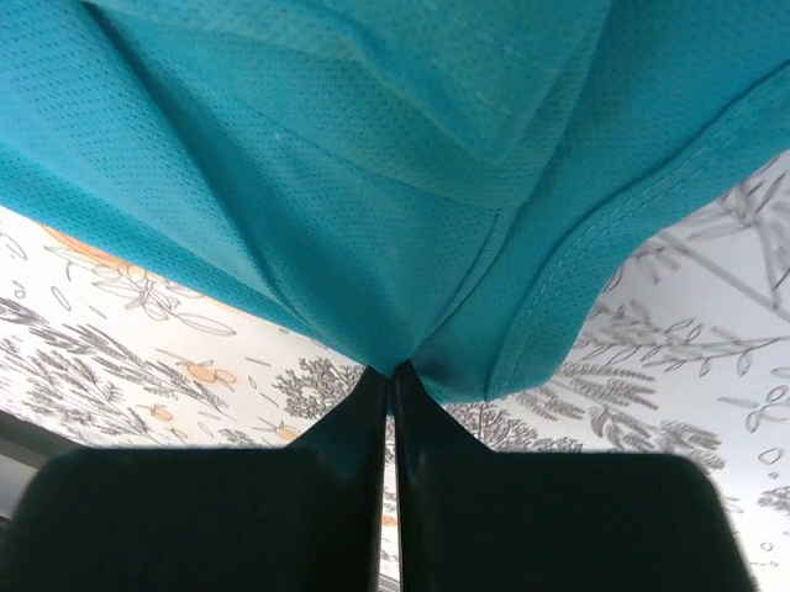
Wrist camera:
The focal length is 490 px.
[INFO] the teal fabric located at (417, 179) z distance from camera: 0.092 m
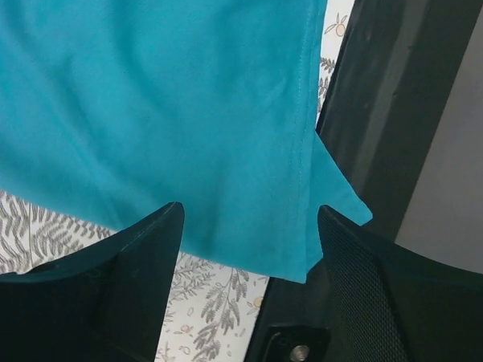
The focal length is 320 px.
[INFO] the teal fabric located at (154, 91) z distance from camera: 0.201 m
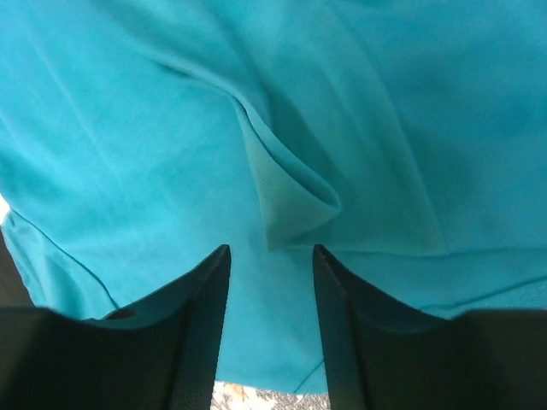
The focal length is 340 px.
[INFO] the teal fabric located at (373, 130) z distance from camera: 0.134 m
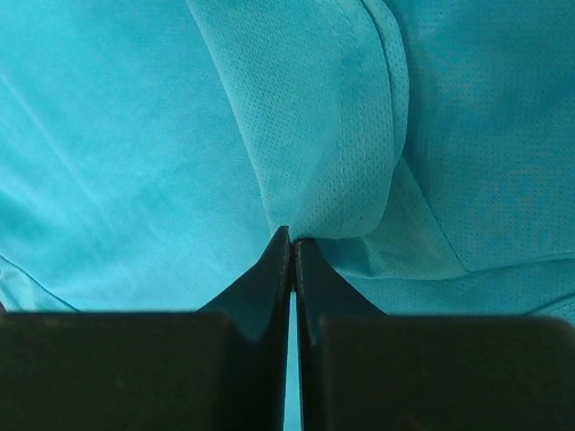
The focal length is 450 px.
[INFO] the teal cloth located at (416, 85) z distance from camera: 0.138 m
